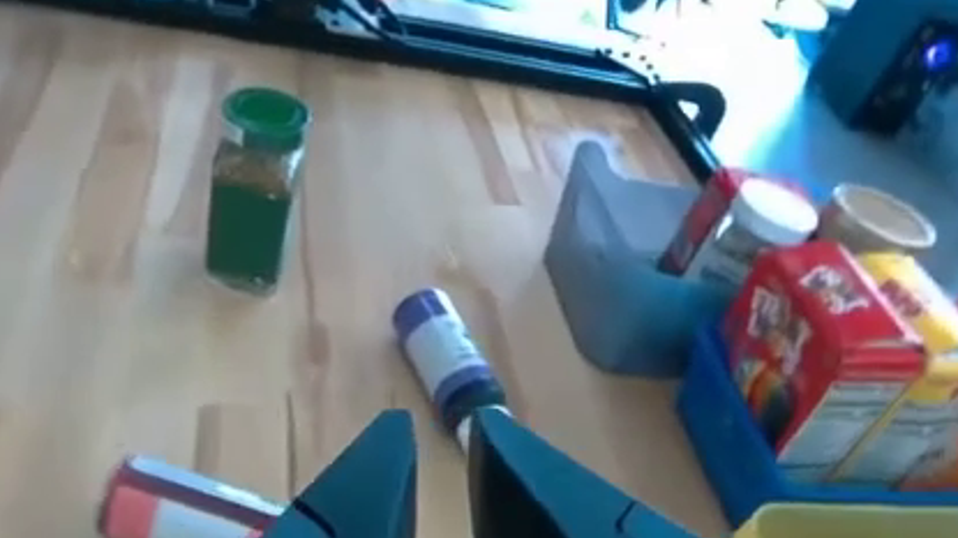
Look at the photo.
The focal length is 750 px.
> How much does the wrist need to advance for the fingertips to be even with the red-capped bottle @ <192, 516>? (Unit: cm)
15.0 centimeters or so.
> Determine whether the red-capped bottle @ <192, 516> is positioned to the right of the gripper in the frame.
No
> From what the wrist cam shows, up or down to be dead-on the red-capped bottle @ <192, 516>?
Should be down.
